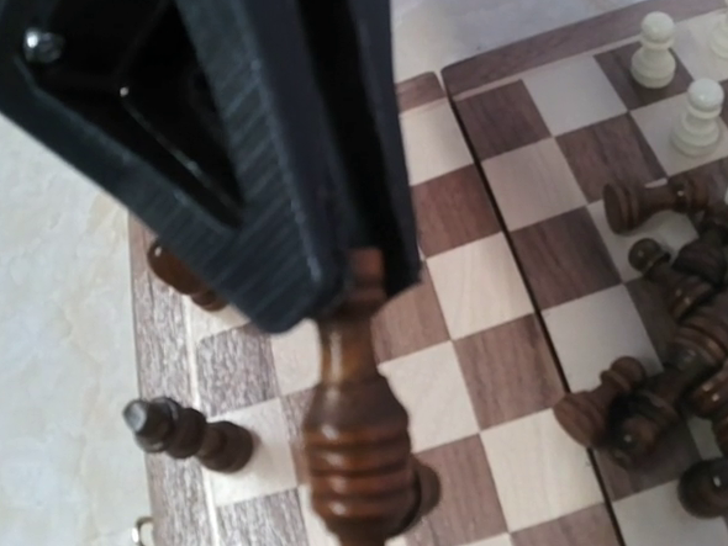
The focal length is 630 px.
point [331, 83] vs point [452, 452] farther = point [452, 452]
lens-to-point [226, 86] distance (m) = 0.08
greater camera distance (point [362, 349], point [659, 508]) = point [659, 508]
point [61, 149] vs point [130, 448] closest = point [61, 149]
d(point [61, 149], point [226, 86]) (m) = 0.04
